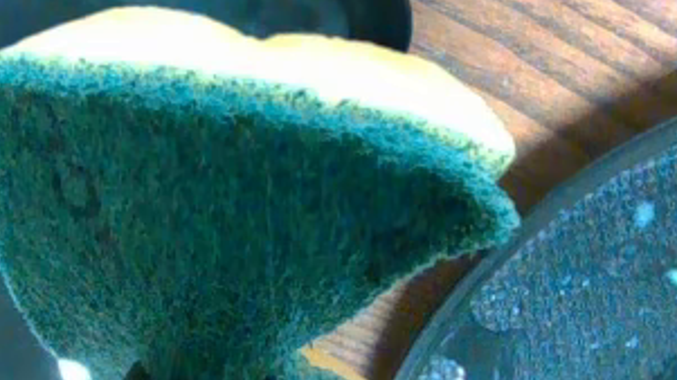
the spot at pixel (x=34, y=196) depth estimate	8.4 centimetres
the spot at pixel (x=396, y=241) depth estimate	8.3 centimetres
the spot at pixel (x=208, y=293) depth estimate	8.0 centimetres
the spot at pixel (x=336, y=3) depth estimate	24.9 centimetres
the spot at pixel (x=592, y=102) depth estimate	27.4 centimetres
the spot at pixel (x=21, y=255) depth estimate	9.0 centimetres
